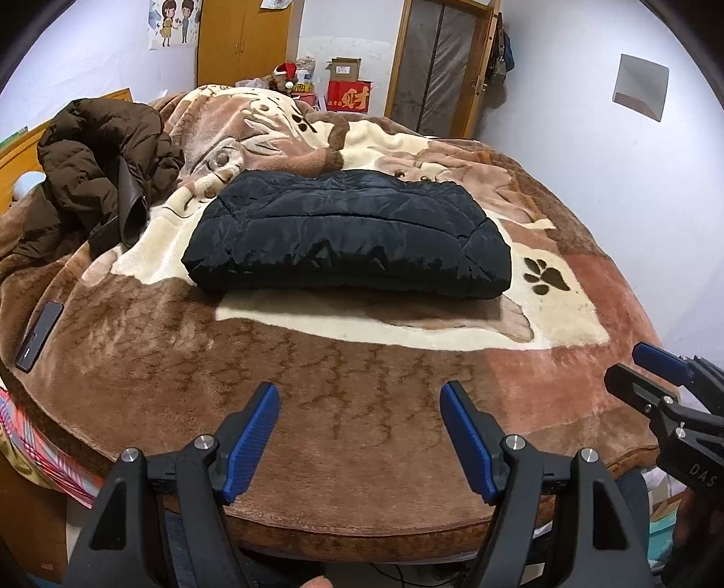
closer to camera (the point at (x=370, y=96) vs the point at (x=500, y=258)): The point at (x=500, y=258).
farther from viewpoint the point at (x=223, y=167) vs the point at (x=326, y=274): The point at (x=223, y=167).
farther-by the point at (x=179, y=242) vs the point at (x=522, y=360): 7cm.
